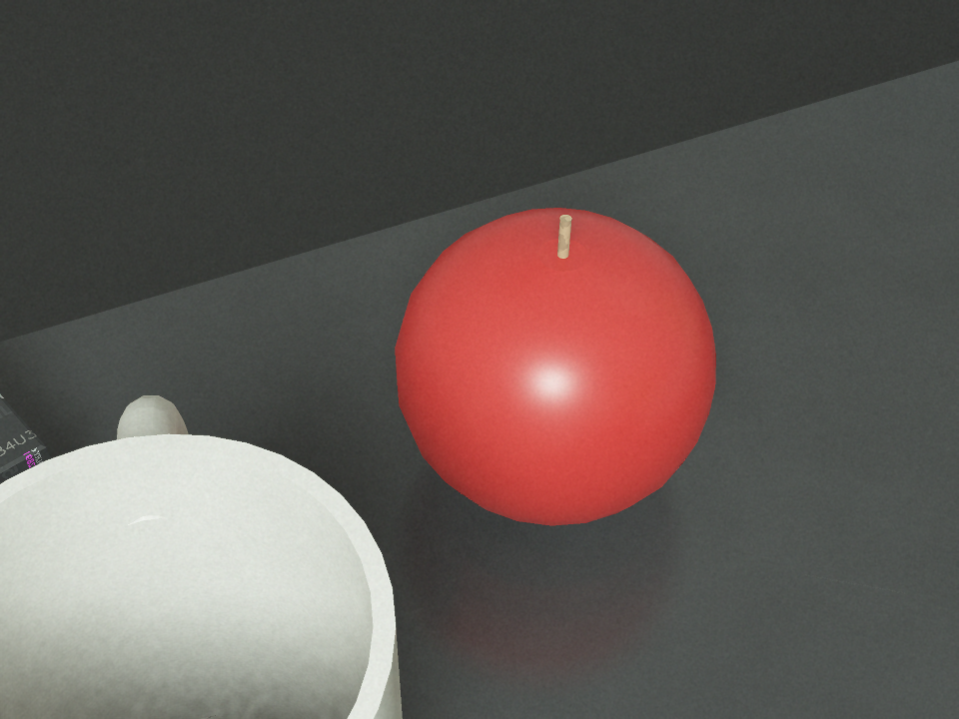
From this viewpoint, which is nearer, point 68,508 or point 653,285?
point 68,508

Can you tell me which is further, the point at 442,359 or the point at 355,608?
the point at 442,359

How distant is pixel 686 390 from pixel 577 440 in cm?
2.8

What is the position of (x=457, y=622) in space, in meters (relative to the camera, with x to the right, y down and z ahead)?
(-0.005, 0.061, 0.283)

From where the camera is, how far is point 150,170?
1.577 metres

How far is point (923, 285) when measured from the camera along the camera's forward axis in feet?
1.197

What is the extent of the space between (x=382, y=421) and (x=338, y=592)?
0.441ft

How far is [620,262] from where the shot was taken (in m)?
0.268

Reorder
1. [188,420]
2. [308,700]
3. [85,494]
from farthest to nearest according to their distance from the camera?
1. [188,420]
2. [308,700]
3. [85,494]

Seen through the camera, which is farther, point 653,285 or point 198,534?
point 653,285

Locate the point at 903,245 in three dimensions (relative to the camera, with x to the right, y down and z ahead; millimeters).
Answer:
(130, -35, 377)

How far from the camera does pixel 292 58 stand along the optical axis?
69.37 inches

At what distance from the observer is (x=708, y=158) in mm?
407

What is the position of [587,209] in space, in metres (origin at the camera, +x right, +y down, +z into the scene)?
(0.034, -0.047, 0.388)

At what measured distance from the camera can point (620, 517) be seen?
0.304m

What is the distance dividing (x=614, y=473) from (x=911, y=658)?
8.2cm

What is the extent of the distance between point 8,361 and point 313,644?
16.8 centimetres

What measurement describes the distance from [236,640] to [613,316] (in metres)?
0.101

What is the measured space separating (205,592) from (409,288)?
164 millimetres

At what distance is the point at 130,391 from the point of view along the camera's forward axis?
1.089 ft

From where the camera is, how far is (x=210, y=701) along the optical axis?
0.238m

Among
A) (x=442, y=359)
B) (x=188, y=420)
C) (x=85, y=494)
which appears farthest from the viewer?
(x=188, y=420)

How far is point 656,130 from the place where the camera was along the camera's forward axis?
1.649 m
